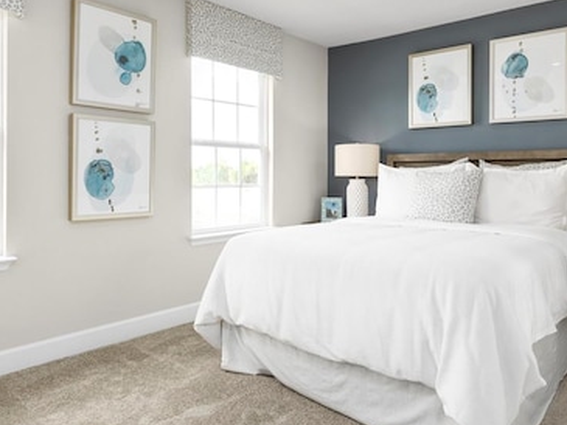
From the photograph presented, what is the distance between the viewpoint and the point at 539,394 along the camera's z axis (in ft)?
7.53

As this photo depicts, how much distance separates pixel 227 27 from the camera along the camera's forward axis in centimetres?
387

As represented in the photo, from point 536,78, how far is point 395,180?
4.40 feet

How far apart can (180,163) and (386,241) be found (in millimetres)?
1832

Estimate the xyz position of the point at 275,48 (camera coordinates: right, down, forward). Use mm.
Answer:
(-74, -1497, 4321)

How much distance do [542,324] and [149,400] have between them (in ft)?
6.09

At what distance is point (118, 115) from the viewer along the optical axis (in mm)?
3258

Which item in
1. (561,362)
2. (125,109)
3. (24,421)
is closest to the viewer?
(24,421)

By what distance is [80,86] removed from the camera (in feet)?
9.86

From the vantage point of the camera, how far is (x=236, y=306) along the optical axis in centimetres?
265

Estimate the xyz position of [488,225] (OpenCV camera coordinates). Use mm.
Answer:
(1337, 78, 3230)

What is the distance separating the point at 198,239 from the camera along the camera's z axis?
3.86 metres

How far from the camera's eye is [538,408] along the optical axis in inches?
90.4

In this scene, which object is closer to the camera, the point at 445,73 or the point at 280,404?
the point at 280,404

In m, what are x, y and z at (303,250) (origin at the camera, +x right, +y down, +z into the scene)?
(0.10, 0.19, 2.46)

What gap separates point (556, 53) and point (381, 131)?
5.22 ft

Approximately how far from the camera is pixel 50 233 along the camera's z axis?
2969 mm

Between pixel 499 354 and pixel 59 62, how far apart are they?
283 cm

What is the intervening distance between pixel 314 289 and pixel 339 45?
11.2 ft

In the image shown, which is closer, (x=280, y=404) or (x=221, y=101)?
(x=280, y=404)

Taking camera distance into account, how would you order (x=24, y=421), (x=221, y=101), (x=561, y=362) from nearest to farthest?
(x=24, y=421)
(x=561, y=362)
(x=221, y=101)

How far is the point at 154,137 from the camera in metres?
3.46

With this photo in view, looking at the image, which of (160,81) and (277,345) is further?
(160,81)
